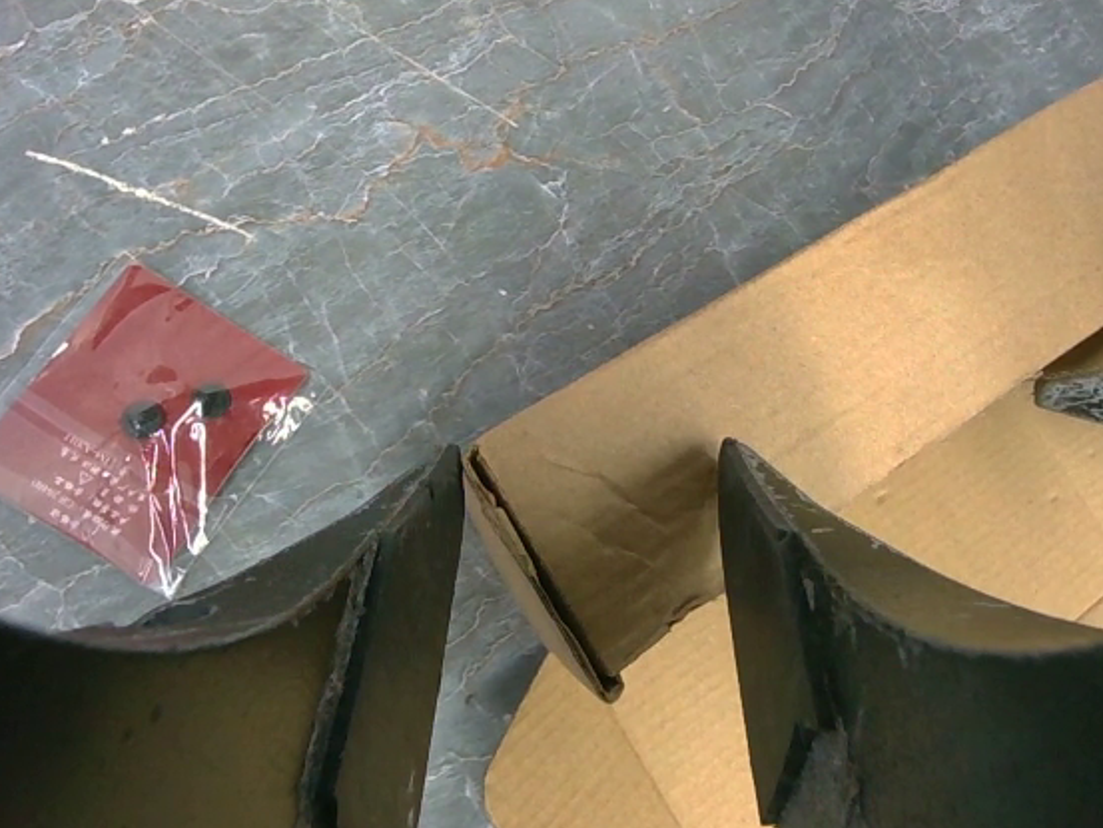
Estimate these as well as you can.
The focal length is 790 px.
If this picture were projected onto a screen, which side would the box seen at [878, 360] be on for the audience in front: right or left?
right
If one sentence says the red packet seen at [120, 443] is not left of centre and another says the red packet seen at [120, 443] is not right of centre, which sentence is wrong, the first or the second?
the first
Suppose the image is mirrored so that its left and right trade places. Is the red packet seen at [120, 443] then on the left or right side?
right
